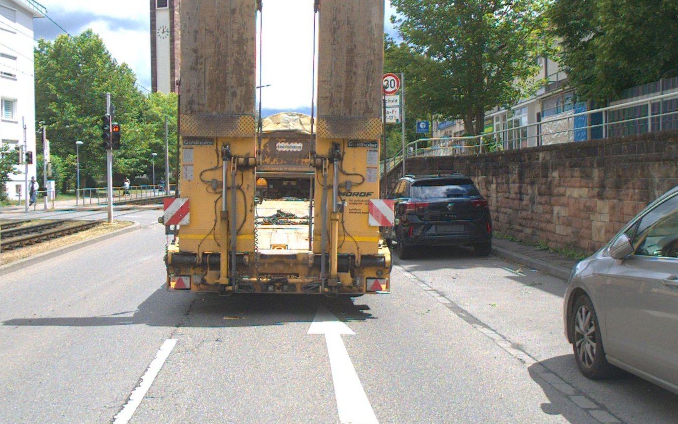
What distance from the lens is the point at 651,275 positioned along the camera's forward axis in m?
5.36

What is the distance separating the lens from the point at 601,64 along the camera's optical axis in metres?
18.3

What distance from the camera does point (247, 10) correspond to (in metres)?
8.72

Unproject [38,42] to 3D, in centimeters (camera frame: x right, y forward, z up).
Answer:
(-2476, 6494, 1334)

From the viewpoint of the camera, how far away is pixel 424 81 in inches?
1022

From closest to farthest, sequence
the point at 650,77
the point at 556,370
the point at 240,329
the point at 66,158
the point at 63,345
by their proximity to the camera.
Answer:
the point at 556,370 → the point at 63,345 → the point at 240,329 → the point at 650,77 → the point at 66,158

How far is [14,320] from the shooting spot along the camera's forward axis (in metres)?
8.51

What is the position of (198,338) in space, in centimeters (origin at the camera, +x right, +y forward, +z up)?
(-137, 787, -118)

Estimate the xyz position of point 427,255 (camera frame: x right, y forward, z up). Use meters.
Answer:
(1.74, 16.10, -0.83)

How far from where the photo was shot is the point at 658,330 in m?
5.36

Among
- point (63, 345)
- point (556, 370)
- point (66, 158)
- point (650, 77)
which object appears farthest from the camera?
point (66, 158)

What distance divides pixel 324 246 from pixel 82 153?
61897mm

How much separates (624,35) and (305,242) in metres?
9.62

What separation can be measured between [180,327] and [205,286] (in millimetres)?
857

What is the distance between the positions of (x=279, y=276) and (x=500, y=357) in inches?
116

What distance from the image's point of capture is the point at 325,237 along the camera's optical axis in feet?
28.9

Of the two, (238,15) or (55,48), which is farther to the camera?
(55,48)

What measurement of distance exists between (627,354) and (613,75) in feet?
44.5

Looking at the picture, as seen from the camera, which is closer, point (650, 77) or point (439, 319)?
point (439, 319)

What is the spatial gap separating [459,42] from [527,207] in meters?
8.96

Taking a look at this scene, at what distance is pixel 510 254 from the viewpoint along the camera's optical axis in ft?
49.5

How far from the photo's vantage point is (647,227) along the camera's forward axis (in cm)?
580

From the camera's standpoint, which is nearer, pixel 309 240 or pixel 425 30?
pixel 309 240
